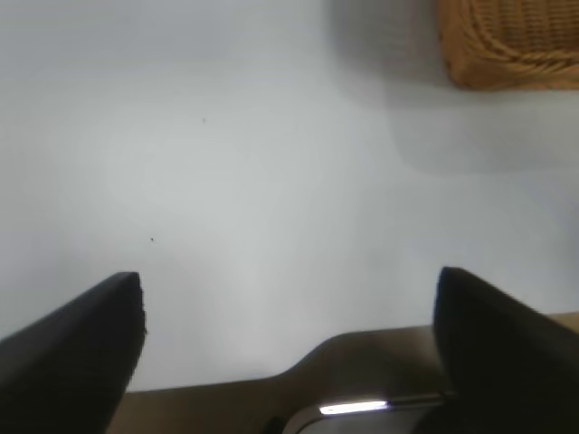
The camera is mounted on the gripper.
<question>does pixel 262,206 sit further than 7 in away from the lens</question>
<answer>Yes.</answer>
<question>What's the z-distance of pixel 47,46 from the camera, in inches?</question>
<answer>13.6 in.</answer>
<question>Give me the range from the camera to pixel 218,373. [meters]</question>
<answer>0.306 m.</answer>
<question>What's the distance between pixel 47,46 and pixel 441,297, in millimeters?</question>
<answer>343 mm.</answer>
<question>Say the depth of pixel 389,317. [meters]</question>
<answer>0.327 m.</answer>
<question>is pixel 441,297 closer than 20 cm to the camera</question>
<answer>Yes.</answer>
